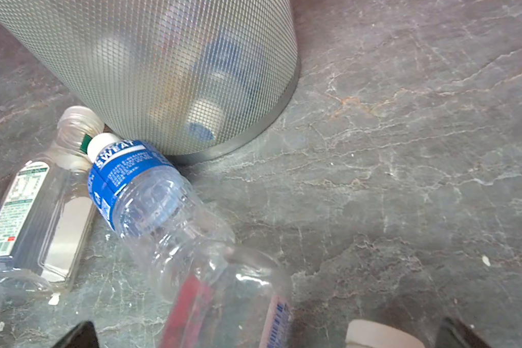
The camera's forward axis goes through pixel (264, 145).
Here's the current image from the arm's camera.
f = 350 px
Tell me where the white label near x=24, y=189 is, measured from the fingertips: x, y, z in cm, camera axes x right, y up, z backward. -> (-19.2, 1.6, -18.6)
